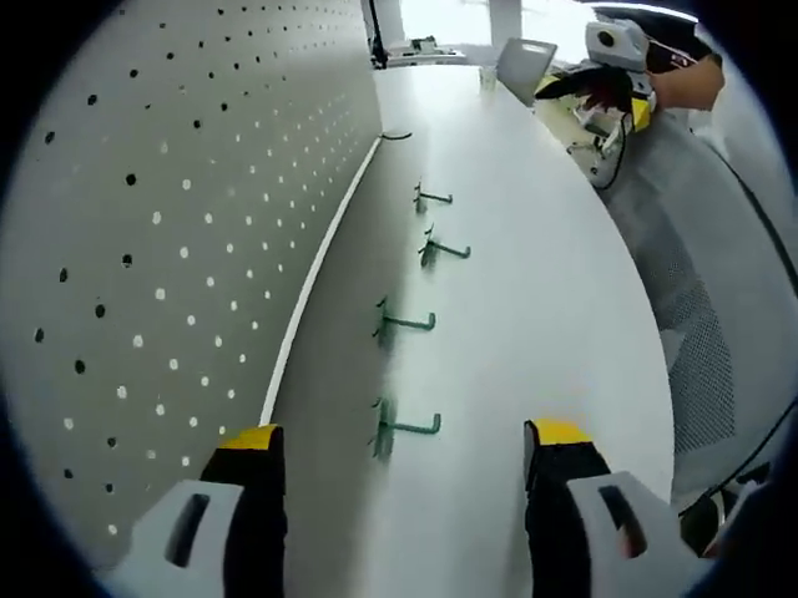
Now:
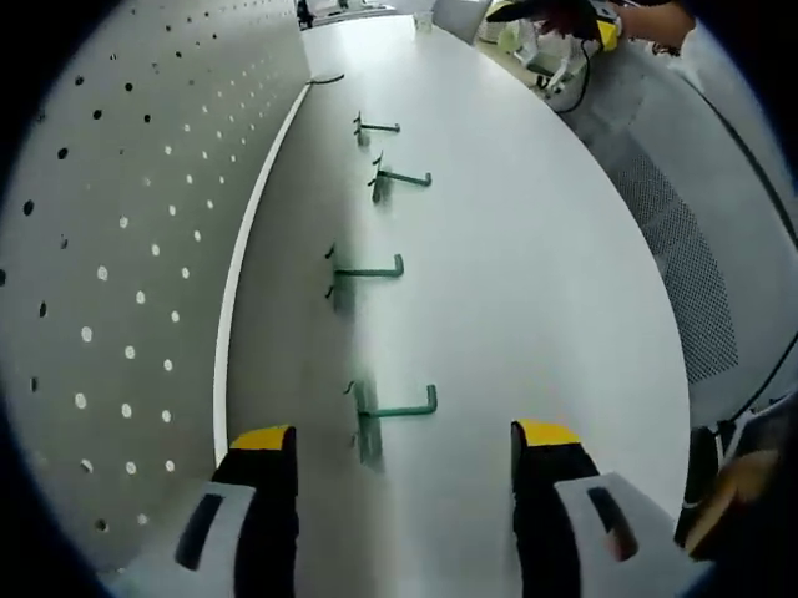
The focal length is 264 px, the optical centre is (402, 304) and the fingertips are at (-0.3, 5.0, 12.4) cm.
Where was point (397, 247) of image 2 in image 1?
[433, 306]
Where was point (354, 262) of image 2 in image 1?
[398, 313]
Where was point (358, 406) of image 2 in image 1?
[381, 417]
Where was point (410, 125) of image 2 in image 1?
[463, 195]
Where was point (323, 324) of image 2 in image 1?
[367, 355]
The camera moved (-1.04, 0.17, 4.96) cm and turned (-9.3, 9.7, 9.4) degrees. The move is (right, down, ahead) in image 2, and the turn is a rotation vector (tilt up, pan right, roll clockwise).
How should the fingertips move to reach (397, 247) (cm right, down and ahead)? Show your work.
Same point in image 1: (433, 306)
Lens distortion: small
With the camera's turn undone = (433, 306) rotated by (9.3, -9.7, -9.4) degrees = (385, 262)
Shift in y = 262 - 247 = 15 px
Pixels from centre = 262 - 304 = -42 px
Depth = (focal length * move down - pixels from centre * move ahead) / shift = (264 * 0.17 - (-42) * 4.96) / 15 = (44.88 - (-208.32)) / 15 = 253.2 / 15 = 16.9 cm
Right of the camera = (x - centre x) * depth / focal length = (397 - 402) * 16.9 / 264 = -0.3 cm
Down from the camera = (y - centre y) * depth / focal length = (247 - 304) * 16.9 / 264 = -3.6 cm
Offset = (right, down, depth) - fingertips = (-0.3, -3.6, 16.9) - (-0.3, 5.0, 12.4) = (0.0, -8.6, 4.5) cm
If I closed now, would that point be between the fingertips? no
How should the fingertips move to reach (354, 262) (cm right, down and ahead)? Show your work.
Same point in image 1: (398, 313)
Lens distortion: too large to triangulate
Estimated depth ≈ 16.3 cm
Right of the camera = (x - centre x) * depth / focal length = (354 - 402) * 16.3 / 264 = -3.0 cm
Down from the camera = (y - centre y) * depth / focal length = (262 - 304) * 16.3 / 264 = -2.6 cm
Offset = (right, down, depth) - fingertips = (-3.0, -2.6, 16.3) - (-0.3, 5.0, 12.4) = (-2.7, -7.6, 3.9) cm
If I closed now, would that point be between the fingertips? no
